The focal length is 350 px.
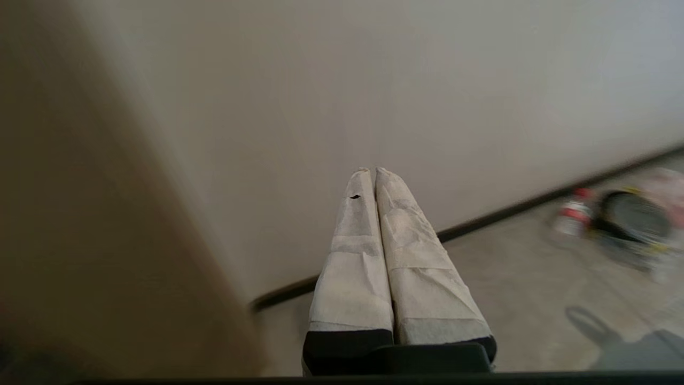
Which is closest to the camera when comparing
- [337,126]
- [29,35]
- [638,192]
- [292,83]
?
[29,35]

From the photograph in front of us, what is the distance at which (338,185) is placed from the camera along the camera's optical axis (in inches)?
25.99

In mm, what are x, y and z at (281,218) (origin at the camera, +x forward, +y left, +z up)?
(665, 115, -37)

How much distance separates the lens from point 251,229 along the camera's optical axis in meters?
0.643

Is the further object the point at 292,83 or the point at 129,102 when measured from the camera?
the point at 292,83

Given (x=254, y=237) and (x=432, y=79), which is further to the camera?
(x=254, y=237)

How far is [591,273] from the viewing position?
0.857 metres

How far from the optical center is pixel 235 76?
465 millimetres

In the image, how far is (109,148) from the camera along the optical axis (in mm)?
430

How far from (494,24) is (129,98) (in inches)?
19.86

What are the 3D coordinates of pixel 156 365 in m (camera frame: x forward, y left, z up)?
(0.725, 0.387, -0.348)

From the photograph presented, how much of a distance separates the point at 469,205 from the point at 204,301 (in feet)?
1.989

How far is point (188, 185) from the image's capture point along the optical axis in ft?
1.730

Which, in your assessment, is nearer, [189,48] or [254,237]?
[189,48]

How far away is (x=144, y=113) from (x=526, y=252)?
2.960 feet

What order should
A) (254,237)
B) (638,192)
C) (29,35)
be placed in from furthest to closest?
(638,192)
(254,237)
(29,35)

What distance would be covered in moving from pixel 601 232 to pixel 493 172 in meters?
0.424

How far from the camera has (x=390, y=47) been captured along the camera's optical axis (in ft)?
1.688

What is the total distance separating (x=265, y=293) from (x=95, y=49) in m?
0.578

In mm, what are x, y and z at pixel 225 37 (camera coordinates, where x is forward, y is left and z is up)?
(432, 145, 201)

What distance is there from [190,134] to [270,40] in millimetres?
168

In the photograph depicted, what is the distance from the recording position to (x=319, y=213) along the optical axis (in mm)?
695

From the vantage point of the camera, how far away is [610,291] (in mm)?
822
